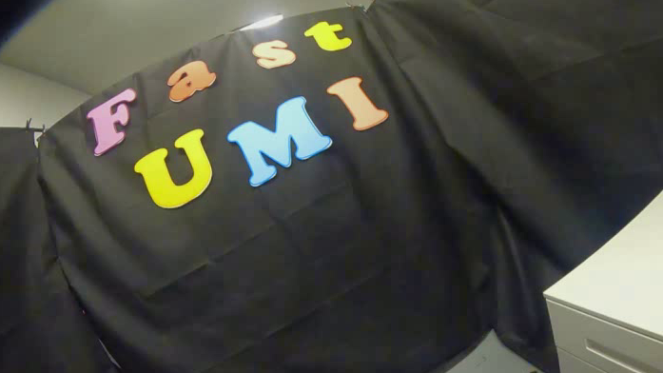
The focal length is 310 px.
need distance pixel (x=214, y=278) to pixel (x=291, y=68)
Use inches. roughly 43.1 in
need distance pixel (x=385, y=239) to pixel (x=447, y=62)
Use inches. roughly 33.6 in
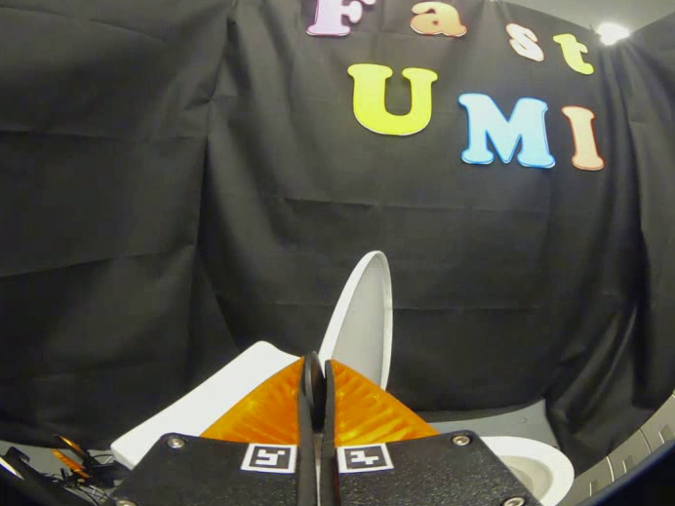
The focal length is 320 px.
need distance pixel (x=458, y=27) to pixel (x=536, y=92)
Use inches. roughly 18.5 in
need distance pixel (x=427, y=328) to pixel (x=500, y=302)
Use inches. roughly 11.1 in
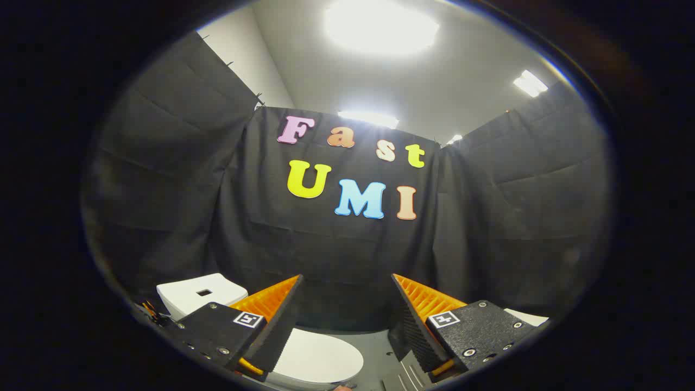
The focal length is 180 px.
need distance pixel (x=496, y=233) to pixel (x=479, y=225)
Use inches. roughly 6.2 in
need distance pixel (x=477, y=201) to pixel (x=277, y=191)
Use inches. roughly 55.6 in
